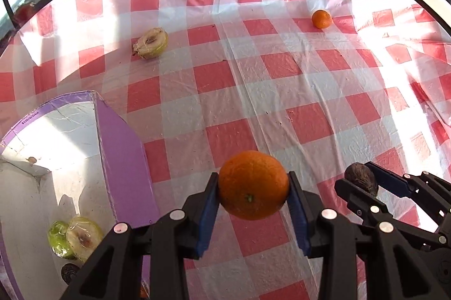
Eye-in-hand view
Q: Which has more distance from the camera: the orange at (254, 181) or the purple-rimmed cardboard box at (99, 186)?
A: Seen from the camera, of the purple-rimmed cardboard box at (99, 186) and the orange at (254, 181) the further one is the purple-rimmed cardboard box.
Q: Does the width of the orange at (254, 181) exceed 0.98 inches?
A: Yes.
